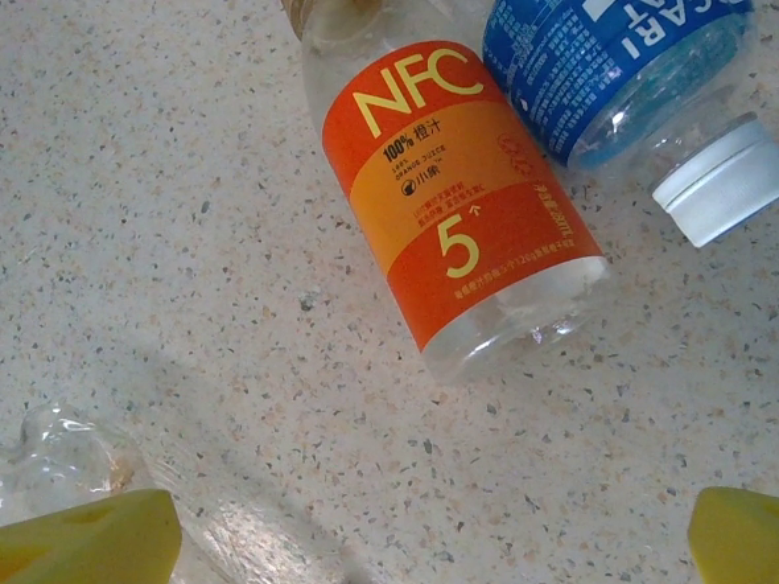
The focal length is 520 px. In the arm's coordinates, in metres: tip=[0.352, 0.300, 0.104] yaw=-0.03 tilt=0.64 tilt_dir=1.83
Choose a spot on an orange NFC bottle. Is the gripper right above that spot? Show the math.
Orange NFC bottle: pixel (461, 212)
Where the gripper would land: (484, 458)
Error right in the picture ≈ 0.002 m
Error up in the picture ≈ 0.066 m
Picture right, in the arm's axes = (cos(yaw), sin(yaw)) = (cos(-0.03), sin(-0.03)) = (1.000, -0.030)
Picture up, in the arm's axes = (-sin(yaw), cos(yaw)) = (0.030, 1.000)
Move = error right · picture right + error up · picture up = 0.002 · (1.000, -0.030) + 0.066 · (0.030, 1.000) = (0.004, 0.066) m
Goal = tip + move = (0.352, 0.300) + (0.004, 0.066) = (0.356, 0.366) m
Distance to move = √(0.004² + 0.066²) = 0.066 m
Lined up (within 0.02 m)? 0.066 ≥ 0.02, so no
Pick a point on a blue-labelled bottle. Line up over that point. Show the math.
Blue-labelled bottle: pixel (608, 60)
Where the gripper would land: (484, 458)
Error right in the picture ≈ 0.040 m
Error up in the picture ≈ 0.103 m
Picture right, in the arm's axes = (cos(yaw), sin(yaw)) = (cos(-0.03), sin(-0.03)) = (1.000, -0.030)
Picture up, in the arm's axes = (-sin(yaw), cos(yaw)) = (0.030, 1.000)
Move = error right · picture right + error up · picture up = 0.040 · (1.000, -0.030) + 0.103 · (0.030, 1.000) = (0.043, 0.102) m
Goal = tip + move = (0.352, 0.300) + (0.043, 0.102) = (0.395, 0.402) m
Distance to move = √(0.043² + 0.102²) = 0.111 m
Already lined up (within 0.02 m)? 0.111 ≥ 0.02, so no
